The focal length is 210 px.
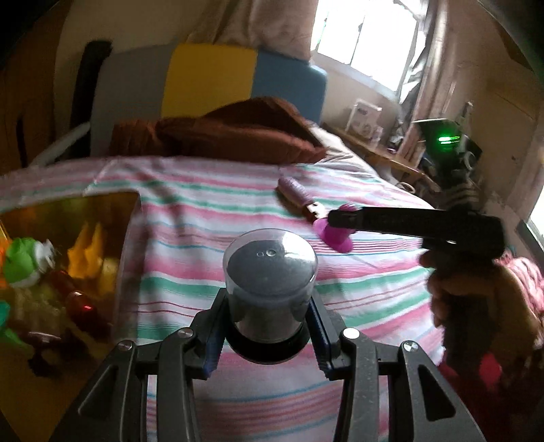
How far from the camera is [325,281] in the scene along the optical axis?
0.757ft

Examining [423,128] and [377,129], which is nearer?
[423,128]

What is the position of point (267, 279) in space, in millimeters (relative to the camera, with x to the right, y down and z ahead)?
(0, 16, 78)

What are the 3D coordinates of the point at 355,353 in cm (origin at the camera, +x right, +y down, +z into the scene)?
(3.1, 4.1, 6.1)

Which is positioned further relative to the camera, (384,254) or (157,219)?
(384,254)

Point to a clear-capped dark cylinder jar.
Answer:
[270, 282]

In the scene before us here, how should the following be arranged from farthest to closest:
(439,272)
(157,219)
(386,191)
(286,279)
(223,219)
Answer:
(386,191) → (223,219) → (157,219) → (439,272) → (286,279)

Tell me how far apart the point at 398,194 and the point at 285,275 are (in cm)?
62.9

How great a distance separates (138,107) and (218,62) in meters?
0.388

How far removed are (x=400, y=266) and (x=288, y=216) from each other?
202 mm

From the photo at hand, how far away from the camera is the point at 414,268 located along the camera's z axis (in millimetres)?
295

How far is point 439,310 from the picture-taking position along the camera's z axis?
0.124 meters

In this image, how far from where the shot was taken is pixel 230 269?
0.083 meters

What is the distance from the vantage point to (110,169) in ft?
0.959

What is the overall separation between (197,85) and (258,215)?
2.523ft

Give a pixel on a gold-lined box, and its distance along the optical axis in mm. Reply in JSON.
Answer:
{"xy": [112, 210], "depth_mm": 177}

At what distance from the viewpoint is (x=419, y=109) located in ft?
3.321

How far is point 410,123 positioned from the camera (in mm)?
1140

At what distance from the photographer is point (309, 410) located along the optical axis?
116 mm
